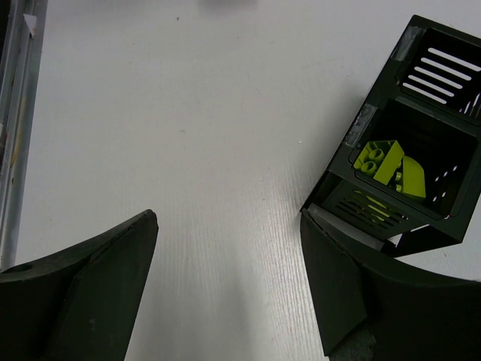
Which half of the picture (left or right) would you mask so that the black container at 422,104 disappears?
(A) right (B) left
A
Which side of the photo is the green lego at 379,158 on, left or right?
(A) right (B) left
A
